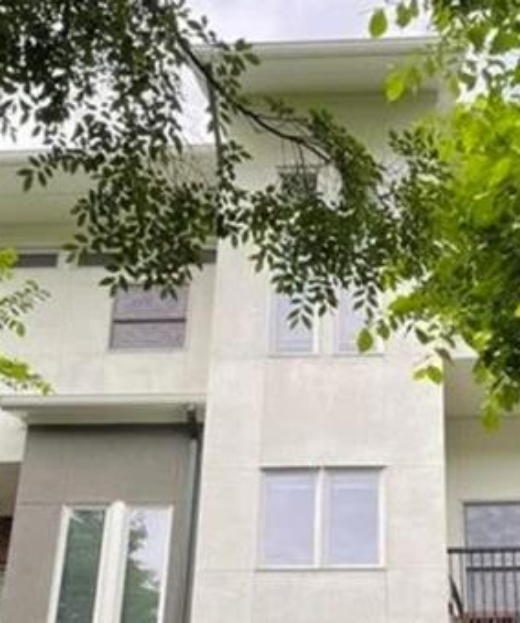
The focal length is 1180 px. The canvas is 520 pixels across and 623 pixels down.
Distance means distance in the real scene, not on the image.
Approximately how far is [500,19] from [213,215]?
5.21 ft

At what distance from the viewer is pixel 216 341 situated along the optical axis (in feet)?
41.7

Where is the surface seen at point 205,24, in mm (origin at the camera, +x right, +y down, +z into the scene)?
(-186, -1006, 4382)

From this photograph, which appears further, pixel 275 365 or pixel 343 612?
pixel 275 365

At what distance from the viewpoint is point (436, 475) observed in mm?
11402

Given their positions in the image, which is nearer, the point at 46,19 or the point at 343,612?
the point at 46,19

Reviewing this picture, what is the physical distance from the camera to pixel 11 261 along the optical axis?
379 inches

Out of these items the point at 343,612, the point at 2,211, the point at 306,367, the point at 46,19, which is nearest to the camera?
the point at 46,19

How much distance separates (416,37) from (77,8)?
961cm

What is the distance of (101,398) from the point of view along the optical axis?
12922mm

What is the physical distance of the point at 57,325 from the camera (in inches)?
566

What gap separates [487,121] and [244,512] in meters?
6.08

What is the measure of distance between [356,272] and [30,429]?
873 centimetres

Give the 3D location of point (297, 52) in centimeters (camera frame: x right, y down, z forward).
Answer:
(42, -278, 1325)

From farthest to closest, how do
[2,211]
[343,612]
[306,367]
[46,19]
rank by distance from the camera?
[2,211] > [306,367] > [343,612] > [46,19]

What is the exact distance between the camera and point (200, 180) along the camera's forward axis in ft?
16.2

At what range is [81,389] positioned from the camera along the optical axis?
1375cm

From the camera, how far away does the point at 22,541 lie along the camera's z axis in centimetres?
1236

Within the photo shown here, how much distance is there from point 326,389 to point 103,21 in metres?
8.22

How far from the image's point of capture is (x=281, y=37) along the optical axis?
43.6 ft

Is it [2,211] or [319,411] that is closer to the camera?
[319,411]

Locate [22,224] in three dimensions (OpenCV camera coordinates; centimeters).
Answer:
(-297, -106, 1539)

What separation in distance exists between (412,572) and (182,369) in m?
4.14
